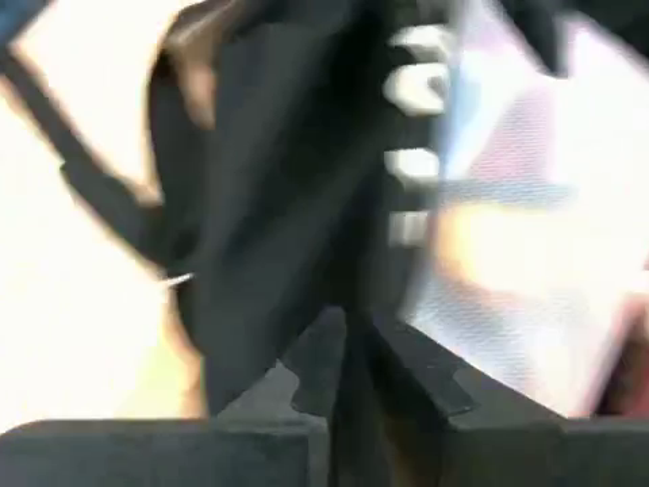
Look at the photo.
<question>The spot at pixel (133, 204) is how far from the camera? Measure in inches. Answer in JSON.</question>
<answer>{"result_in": 10.7}</answer>
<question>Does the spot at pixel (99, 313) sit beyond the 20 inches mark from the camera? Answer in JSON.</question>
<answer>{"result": false}</answer>
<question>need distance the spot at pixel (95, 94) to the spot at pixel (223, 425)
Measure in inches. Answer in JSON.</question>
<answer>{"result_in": 12.8}</answer>
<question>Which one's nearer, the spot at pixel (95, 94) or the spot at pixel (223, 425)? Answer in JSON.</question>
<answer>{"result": "spot at pixel (223, 425)"}</answer>
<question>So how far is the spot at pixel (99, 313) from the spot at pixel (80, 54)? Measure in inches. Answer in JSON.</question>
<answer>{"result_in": 7.5}</answer>
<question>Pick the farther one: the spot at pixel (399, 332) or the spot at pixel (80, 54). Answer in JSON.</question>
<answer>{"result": "spot at pixel (80, 54)"}</answer>
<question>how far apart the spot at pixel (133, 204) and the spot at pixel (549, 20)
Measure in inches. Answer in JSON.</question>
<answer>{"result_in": 9.4}</answer>
